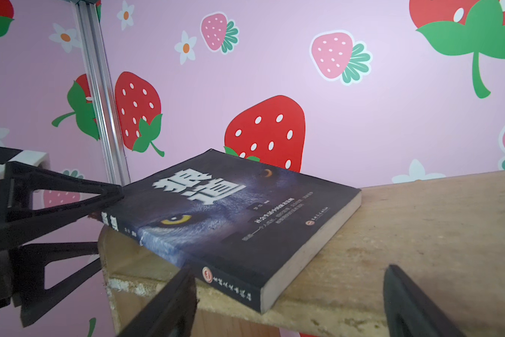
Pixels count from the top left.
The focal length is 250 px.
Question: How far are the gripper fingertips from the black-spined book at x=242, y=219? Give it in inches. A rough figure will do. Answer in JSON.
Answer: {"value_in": 4}

